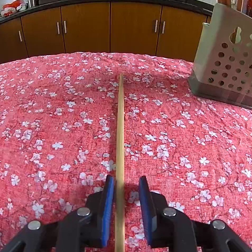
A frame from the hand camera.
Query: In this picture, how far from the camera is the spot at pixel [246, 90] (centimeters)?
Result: 19.7 cm
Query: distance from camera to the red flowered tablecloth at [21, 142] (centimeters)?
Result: 14.5 cm
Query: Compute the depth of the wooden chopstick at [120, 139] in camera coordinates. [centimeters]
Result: 15.1 cm
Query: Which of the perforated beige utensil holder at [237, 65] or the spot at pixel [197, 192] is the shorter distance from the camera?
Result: The spot at pixel [197, 192]
